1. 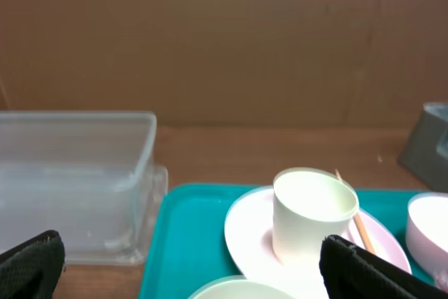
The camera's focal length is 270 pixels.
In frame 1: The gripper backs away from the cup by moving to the left.
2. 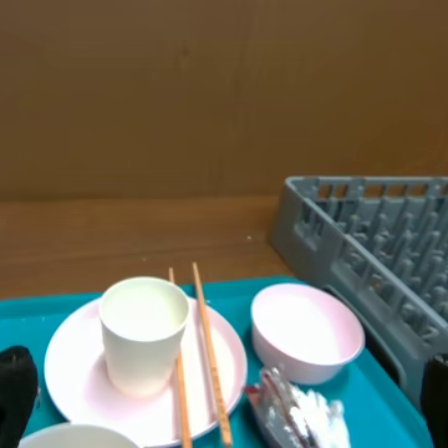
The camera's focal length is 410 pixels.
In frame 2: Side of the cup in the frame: left.
